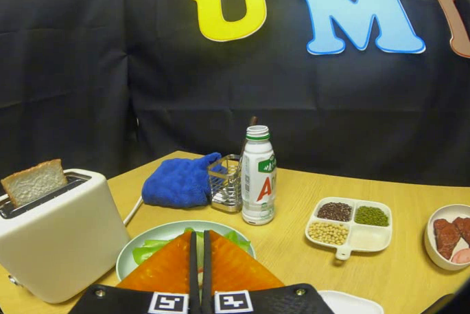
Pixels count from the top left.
How broad is the white bottle at 259,176 in metres? Round it. Reply in plain English.
Answer:
Around 0.06 m across.
Looking at this photo, what's the depth of the white toaster at 51,234 in metres? Round it. Reply in plain English.
Answer:
I'd estimate 0.20 m.
Depth of the pale green plate at 127,258 from the viewer in metres? Round it. Reply in plain English.
Answer:
It's roughly 0.29 m from the lens.
Depth to the blue mitt at 178,181, please. Answer in metres. Round it. Reply in plain English.
Answer:
It's 0.50 m away.
